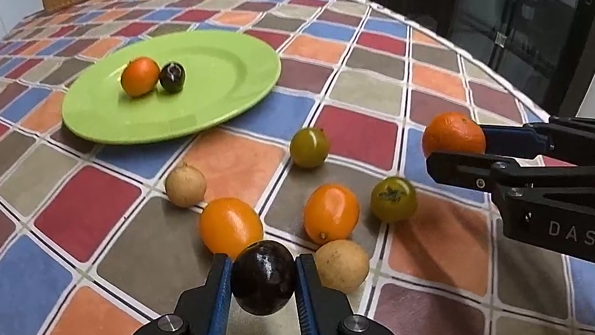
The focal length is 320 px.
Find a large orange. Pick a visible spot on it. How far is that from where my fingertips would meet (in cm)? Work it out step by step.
Where the fingertips would meet: at (262, 265), depth ~ 13.1 cm
Large orange: at (229, 223), depth ~ 16.0 cm
Ahead = object depth - fingertip depth = 16.0 - 13.1 = 2.9 cm
Right of the fingertips ~ -1.6 cm
Down from the fingertips ~ -1.4 cm
Total distance = sqrt(ahead**2 + right**2 + down**2) = sqrt(2.9**2 + (-1.6)**2 + (-1.4)**2) = 3.6 cm
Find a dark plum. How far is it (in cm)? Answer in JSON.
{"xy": [264, 273], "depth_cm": 10.7}
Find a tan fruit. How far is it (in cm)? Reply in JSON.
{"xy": [343, 263], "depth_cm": 14.6}
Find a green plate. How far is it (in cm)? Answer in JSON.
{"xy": [229, 69], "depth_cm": 31.7}
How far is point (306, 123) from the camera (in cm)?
25.9
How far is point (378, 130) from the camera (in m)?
0.25
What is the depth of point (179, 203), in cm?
19.1
